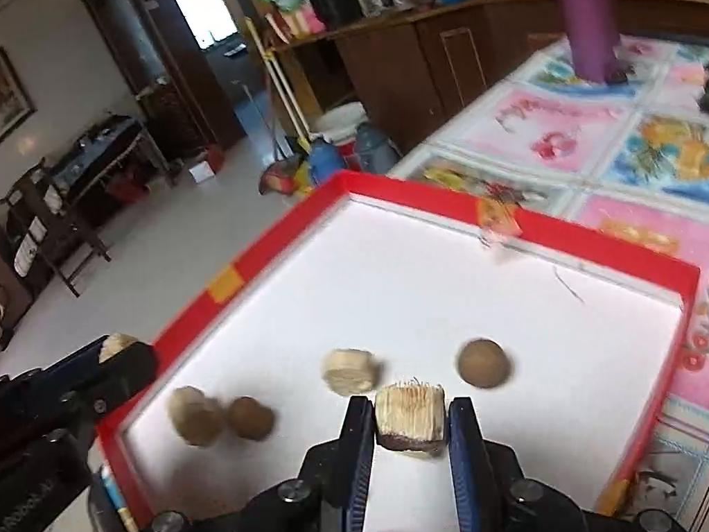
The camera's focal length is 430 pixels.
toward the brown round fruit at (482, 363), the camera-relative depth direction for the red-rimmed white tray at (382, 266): closer
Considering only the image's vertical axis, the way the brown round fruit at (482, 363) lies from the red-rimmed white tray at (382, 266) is down.
